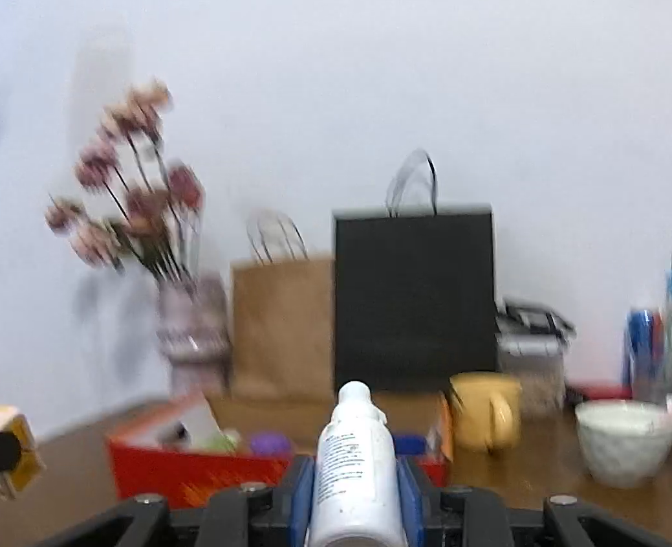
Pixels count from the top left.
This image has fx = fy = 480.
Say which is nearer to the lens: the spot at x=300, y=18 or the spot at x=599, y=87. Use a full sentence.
Comparing the spot at x=300, y=18 and the spot at x=599, y=87, the smaller distance from the camera belongs to the spot at x=599, y=87.

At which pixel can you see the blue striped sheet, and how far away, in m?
I'd need a view that shows the blue striped sheet, and this one doesn't.

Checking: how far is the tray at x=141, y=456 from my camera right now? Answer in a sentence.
The distance from the camera to the tray at x=141, y=456 comes out to 0.411 metres.

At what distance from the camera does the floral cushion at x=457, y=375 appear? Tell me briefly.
I can't see the floral cushion here.

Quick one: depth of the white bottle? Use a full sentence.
In camera coordinates, the white bottle has a depth of 0.112 metres.

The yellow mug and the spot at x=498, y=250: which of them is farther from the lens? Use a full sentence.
When the yellow mug and the spot at x=498, y=250 are compared by camera distance, the farther is the spot at x=498, y=250.

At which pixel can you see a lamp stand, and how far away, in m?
I can't tell, because I don't see any lamp stand.

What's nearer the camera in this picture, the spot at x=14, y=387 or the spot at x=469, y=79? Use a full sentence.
Out of the spot at x=14, y=387 and the spot at x=469, y=79, closest to the camera is the spot at x=469, y=79.

